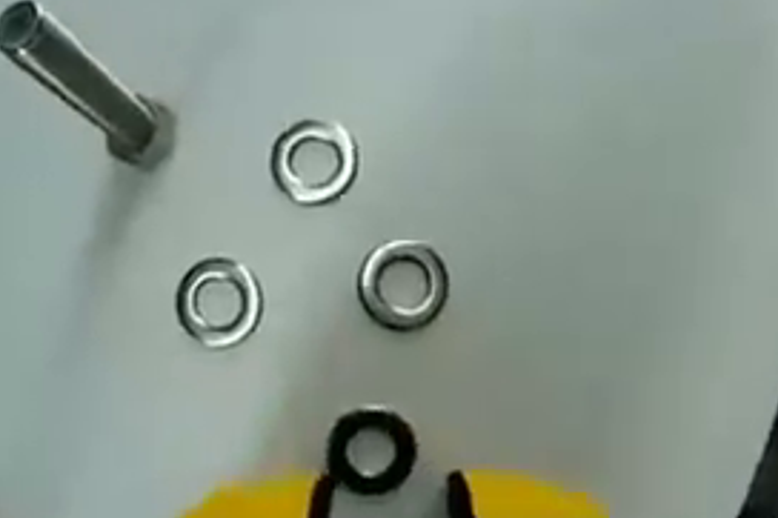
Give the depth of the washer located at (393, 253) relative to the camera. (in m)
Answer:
approx. 0.13 metres
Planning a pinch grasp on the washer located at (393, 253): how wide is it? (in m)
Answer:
approx. 0.02 metres
